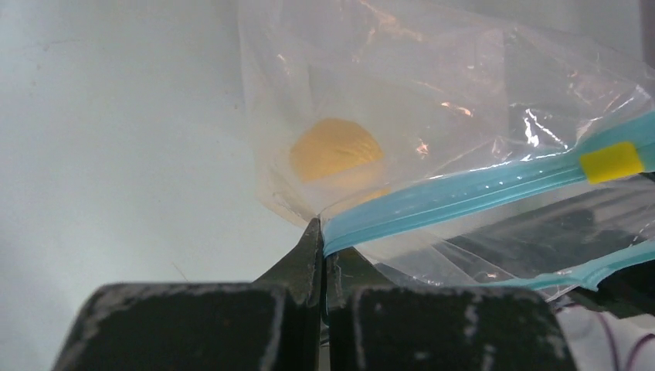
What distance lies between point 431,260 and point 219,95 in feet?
1.054

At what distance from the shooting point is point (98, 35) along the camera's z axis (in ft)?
1.037

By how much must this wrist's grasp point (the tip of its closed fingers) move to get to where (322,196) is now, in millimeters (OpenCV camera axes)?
(-7, -7, 234)

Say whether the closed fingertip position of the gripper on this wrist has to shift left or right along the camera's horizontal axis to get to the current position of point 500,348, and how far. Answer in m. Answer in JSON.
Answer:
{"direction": "right", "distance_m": 0.017}

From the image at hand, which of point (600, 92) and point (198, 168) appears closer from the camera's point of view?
point (198, 168)

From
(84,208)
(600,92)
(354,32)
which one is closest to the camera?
(84,208)

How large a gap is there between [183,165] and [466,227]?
360 millimetres

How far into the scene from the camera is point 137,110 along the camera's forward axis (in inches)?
13.04

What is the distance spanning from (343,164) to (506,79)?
0.232m

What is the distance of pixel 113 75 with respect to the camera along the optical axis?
323mm

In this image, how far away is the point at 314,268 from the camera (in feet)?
0.292

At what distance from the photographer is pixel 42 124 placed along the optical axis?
0.312 meters

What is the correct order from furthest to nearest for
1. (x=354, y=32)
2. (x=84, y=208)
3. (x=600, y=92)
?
(x=600, y=92) > (x=354, y=32) > (x=84, y=208)

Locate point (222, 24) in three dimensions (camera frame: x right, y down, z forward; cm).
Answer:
(-11.1, -16.8, 34.3)

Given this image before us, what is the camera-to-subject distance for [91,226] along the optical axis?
33.2 centimetres

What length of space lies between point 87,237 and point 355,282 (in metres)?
0.358

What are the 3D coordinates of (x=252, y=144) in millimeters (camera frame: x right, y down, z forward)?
(-84, -45, 364)

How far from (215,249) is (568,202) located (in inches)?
19.25

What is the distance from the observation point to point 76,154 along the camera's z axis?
0.322m

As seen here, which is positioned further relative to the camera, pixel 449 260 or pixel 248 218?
pixel 449 260

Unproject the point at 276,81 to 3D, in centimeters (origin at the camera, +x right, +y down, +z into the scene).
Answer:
(-5.9, -11.5, 36.5)

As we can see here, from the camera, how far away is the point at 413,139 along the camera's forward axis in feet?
1.308

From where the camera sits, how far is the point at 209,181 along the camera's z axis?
0.356 m

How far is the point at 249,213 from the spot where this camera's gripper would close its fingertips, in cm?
23.9

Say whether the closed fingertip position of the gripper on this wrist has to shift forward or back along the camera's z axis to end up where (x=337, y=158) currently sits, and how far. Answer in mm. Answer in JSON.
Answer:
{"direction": "forward", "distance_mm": 232}

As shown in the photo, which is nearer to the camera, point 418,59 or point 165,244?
point 165,244

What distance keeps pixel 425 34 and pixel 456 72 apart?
59 millimetres
